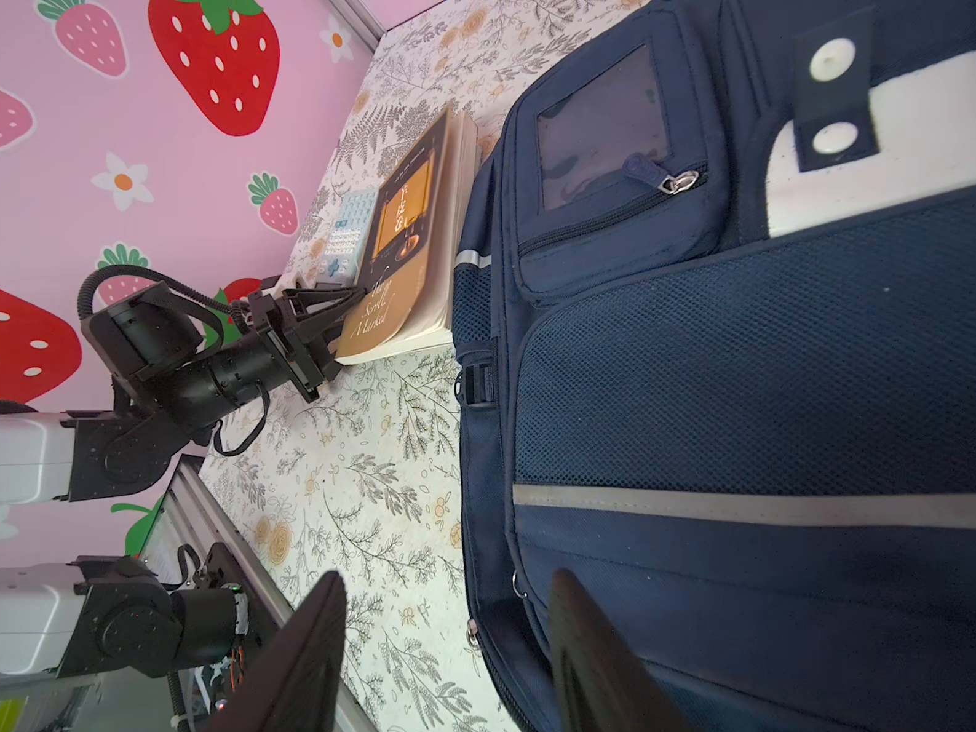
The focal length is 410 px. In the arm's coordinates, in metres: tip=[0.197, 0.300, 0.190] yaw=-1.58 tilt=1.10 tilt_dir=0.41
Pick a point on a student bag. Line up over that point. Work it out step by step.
Student bag: at (758, 383)
Going straight down, the gripper lands at: (597, 593)
Offset right in the image ≈ 0.072 m
Offset up in the image ≈ 0.063 m
Image right, in the arm's axes = (cos(yaw), sin(yaw)) = (cos(-1.58), sin(-1.58)) = (-0.009, -1.000)
Image up, in the arm's axes = (-sin(yaw), cos(yaw)) = (1.000, -0.009)
Move = offset right × image right + offset up × image up = 0.072 × (-0.009, -1.000) + 0.063 × (1.000, -0.009) = (0.062, -0.073) m
New position = tip + move = (0.197, 0.300) + (0.062, -0.073) = (0.259, 0.227) m
Distance to move = √(0.062² + (-0.073)²) = 0.096 m
Lined up before moving (within 0.02 m)? 0.096 ≥ 0.02, so no
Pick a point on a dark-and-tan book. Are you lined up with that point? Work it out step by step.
Dark-and-tan book: at (406, 243)
Going straight down, the gripper lands at: (597, 593)
Offset right in the image ≈ -0.133 m
Offset up in the image ≈ 0.260 m
Image right, in the arm's axes = (cos(yaw), sin(yaw)) = (cos(-1.58), sin(-1.58)) = (-0.009, -1.000)
Image up, in the arm's axes = (-sin(yaw), cos(yaw)) = (1.000, -0.009)
Move = offset right × image right + offset up × image up = -0.133 × (-0.009, -1.000) + 0.260 × (1.000, -0.009) = (0.261, 0.131) m
New position = tip + move = (0.197, 0.300) + (0.261, 0.131) = (0.458, 0.431) m
Distance to move = √(0.261² + 0.131²) = 0.292 m
Lined up (within 0.02 m)? 0.292 ≥ 0.02, so no
